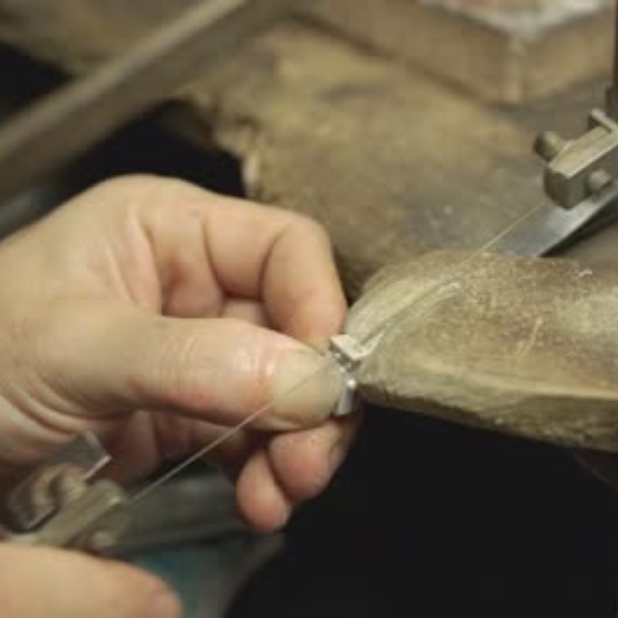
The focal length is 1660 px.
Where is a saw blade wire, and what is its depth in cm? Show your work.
Pixel: (326, 364)
Edge pixels: (129, 499), (532, 209)
Size in pixels = sqrt((532 - 129)**2 + (499 - 209)**2) = 496 px
True size ~ 12.3 cm
Distance = focal length * true size / size in pixels = 1660 * 12.3 / 496 = 41.2 cm
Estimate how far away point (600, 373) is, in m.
0.380
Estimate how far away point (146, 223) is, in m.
0.471
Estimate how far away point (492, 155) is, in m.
0.506
